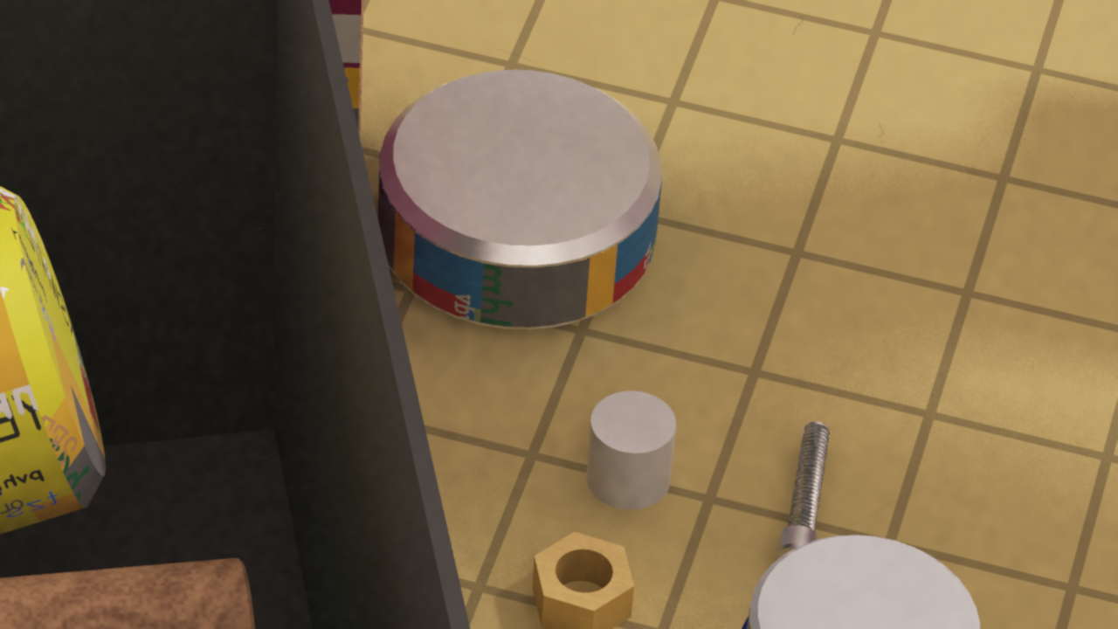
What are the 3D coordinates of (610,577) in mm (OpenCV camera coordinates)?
(14, 74, 1202)

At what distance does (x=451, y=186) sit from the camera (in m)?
1.271

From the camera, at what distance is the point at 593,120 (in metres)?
1.294

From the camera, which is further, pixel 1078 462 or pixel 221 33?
pixel 1078 462

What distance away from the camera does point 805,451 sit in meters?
1.237

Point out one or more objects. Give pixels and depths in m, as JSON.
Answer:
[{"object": "bolt", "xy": [805, 490], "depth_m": 1.227}, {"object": "can", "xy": [519, 199], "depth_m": 1.268}]

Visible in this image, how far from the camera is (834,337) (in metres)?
1.284

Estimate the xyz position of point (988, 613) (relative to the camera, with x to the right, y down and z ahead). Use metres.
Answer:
(0.121, 0.085, 1.210)

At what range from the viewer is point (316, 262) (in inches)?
42.99

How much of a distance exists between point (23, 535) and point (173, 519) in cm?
4.3

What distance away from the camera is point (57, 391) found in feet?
3.196

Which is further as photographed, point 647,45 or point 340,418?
point 647,45

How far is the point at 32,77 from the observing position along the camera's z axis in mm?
1128

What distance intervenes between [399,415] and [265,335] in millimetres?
260

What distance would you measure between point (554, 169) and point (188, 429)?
137 mm

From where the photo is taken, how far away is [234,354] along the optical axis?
1.217 m

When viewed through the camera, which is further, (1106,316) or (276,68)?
(1106,316)

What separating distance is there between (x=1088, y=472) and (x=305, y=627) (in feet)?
0.778
